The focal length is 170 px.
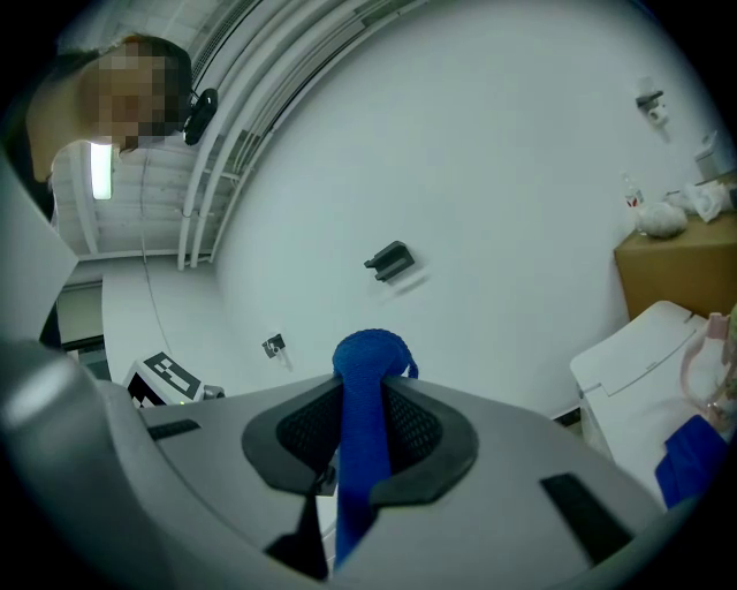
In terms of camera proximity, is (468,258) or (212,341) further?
(212,341)

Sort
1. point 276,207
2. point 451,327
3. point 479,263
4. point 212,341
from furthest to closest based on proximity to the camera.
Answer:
point 212,341, point 276,207, point 451,327, point 479,263

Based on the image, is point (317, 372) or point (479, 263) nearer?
point (479, 263)

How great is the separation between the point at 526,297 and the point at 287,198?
1.422m

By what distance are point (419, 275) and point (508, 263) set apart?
0.344 meters

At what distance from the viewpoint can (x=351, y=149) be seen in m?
0.774

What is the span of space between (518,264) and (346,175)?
882mm

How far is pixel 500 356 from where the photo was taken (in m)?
0.562

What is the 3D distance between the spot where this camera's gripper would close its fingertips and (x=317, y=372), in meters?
1.169

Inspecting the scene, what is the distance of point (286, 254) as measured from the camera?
1.117 meters

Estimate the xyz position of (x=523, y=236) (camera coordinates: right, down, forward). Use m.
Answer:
(0.563, -0.190, 0.480)

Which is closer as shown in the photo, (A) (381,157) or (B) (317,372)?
(A) (381,157)

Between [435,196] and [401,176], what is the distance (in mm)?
183

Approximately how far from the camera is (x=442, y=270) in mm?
649

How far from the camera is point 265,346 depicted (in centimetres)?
122.2

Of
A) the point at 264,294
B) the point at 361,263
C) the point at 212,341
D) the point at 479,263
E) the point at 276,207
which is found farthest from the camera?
the point at 212,341

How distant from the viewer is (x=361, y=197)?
0.786 m

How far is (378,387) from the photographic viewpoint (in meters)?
0.094

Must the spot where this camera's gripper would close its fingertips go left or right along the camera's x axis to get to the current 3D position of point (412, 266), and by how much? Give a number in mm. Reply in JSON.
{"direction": "right", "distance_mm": 204}

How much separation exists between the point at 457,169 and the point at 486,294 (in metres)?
0.499

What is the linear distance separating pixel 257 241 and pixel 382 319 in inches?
49.22

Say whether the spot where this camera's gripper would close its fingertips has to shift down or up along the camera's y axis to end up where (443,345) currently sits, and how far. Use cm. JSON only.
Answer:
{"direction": "down", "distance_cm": 17.8}

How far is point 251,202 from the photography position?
4.345 feet

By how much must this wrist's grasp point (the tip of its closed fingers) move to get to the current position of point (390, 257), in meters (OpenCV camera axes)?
(0.110, -0.186, 0.593)

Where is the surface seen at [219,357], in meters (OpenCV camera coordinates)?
(-1.736, 0.805, 1.622)

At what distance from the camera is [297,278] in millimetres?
1079

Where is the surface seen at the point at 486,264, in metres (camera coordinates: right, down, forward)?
(0.445, -0.094, 0.562)
